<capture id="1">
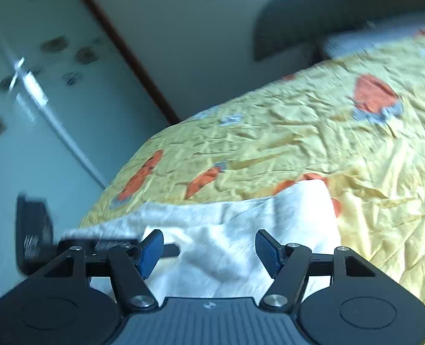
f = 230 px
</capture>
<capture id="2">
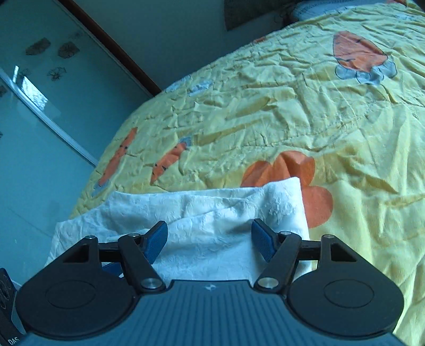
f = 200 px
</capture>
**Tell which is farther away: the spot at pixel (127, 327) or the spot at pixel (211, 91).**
spot at pixel (211, 91)

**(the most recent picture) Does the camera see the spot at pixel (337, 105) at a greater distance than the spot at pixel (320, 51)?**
No.

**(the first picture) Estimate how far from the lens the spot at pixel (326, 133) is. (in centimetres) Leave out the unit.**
32

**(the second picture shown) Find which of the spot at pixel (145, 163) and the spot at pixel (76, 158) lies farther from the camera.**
spot at pixel (76, 158)

